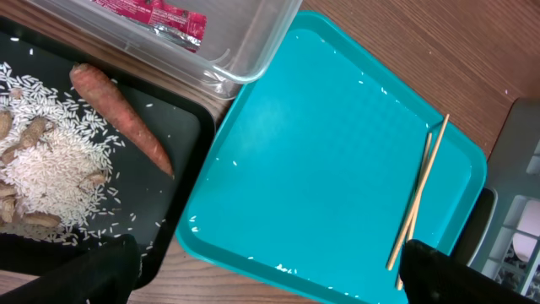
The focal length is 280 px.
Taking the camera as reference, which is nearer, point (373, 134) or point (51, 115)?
point (51, 115)

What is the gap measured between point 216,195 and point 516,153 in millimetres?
459

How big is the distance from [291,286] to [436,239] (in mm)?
257

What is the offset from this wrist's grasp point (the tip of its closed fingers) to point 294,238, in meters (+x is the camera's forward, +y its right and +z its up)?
(0.252, 0.030, -0.075)

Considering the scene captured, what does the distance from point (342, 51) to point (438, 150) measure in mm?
217

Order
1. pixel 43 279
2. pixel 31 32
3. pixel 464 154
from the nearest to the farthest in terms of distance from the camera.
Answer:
1. pixel 43 279
2. pixel 31 32
3. pixel 464 154

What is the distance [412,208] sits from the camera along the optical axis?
15.81 inches

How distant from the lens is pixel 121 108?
24.5cm

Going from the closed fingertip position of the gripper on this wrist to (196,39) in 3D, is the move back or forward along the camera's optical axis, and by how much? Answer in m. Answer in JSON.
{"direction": "forward", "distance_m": 0.137}

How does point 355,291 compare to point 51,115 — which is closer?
point 51,115

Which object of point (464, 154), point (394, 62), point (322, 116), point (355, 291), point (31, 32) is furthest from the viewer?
point (464, 154)

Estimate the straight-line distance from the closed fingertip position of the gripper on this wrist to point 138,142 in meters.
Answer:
0.210

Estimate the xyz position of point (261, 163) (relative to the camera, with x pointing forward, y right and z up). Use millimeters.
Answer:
(320, -11, -12)

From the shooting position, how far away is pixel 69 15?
23.8 cm

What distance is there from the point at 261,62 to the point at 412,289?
0.543 ft

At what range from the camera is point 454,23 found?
38.9cm

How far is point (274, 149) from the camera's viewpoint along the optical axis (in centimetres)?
32.3

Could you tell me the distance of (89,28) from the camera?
244mm

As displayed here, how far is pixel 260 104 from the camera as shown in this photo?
0.309 m

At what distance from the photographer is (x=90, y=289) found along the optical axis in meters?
0.071

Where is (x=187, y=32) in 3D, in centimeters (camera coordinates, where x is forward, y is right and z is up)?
(23.0, -7.1, 10.2)

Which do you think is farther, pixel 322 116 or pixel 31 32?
pixel 322 116

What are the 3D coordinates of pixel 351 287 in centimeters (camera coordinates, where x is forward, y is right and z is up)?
(39.0, 11.4, -19.2)

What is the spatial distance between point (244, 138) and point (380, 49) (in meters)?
0.214

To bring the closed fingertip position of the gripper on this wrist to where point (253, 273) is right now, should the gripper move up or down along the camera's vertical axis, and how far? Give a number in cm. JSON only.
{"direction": "down", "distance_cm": 10.8}

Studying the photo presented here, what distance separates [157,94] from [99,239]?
15.6cm

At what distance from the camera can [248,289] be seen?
0.338m
